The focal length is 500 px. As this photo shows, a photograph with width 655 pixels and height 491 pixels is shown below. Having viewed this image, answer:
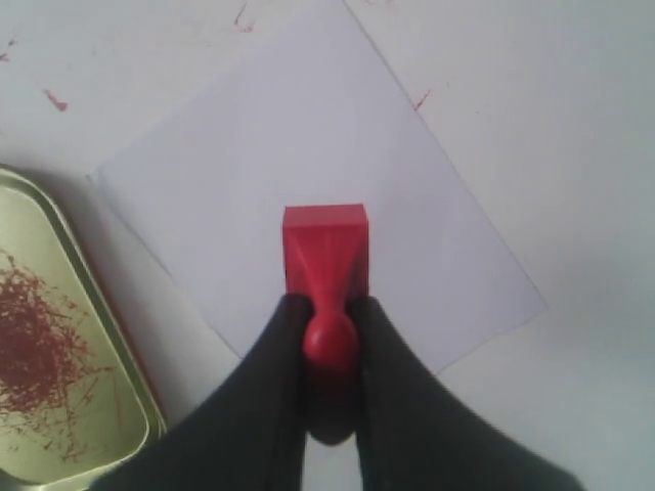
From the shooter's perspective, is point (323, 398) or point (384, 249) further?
point (384, 249)

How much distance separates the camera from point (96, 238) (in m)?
0.179

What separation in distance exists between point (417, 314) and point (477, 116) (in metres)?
0.077

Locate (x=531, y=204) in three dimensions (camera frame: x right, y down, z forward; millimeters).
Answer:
(76, -7, 188)

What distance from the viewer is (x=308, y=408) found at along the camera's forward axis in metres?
0.099

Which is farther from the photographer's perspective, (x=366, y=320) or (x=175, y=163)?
(x=175, y=163)

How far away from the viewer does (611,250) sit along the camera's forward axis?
0.635 feet

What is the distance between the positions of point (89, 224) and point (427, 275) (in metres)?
0.123

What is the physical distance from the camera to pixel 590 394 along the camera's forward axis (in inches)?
8.03

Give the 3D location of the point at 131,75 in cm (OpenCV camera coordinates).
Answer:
(-6.5, -4.9, 17.0)

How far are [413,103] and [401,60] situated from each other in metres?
0.015

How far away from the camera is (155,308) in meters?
0.185

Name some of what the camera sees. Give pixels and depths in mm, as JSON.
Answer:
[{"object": "red stamp", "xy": [325, 257], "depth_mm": 104}, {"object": "white paper", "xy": [308, 153], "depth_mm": 179}, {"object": "gold lid", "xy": [41, 348], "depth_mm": 184}]

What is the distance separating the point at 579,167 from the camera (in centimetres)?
18.7

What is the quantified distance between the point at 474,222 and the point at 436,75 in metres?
0.055

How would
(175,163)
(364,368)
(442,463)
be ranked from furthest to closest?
(175,163) > (364,368) > (442,463)

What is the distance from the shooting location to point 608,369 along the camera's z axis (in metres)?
0.203

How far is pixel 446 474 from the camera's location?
0.191 ft
